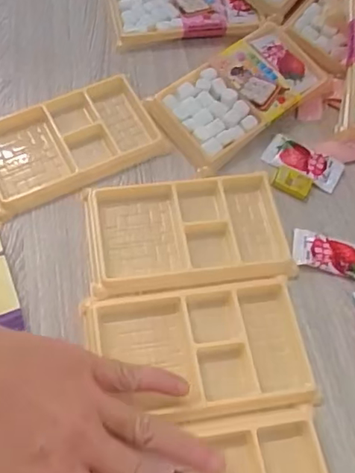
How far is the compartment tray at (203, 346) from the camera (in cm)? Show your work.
Edge pixels: (88, 347), (297, 323)
Physical size: about 13.0 cm
Size in pixels = sqrt((297 - 88)^2 + (347 - 323)^2) = 210 px
Focal length: about 540 px
Depth = focal length * physical size / size in pixels = 540 * 13.0 / 210 = 33.4 cm
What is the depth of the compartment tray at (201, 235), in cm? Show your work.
Edge pixels: (88, 246), (281, 223)
Physical size: about 13.5 cm
Size in pixels = sqrt((281 - 88)^2 + (246 - 223)^2) = 194 px
Depth = focal length * physical size / size in pixels = 540 * 13.5 / 194 = 37.6 cm
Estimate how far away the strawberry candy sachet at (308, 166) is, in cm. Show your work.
Edge pixels: (267, 146), (339, 181)
Physical size: about 6.1 cm
Size in pixels = sqrt((339 - 267)^2 + (181 - 146)^2) = 80 px
Depth = focal length * physical size / size in pixels = 540 * 6.1 / 80 = 41.2 cm
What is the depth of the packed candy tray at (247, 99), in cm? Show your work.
Edge pixels: (173, 143), (300, 48)
Physical size: about 12.4 cm
Size in pixels = sqrt((300 - 173)^2 + (143 - 48)^2) = 159 px
Depth = focal length * physical size / size in pixels = 540 * 12.4 / 159 = 42.1 cm
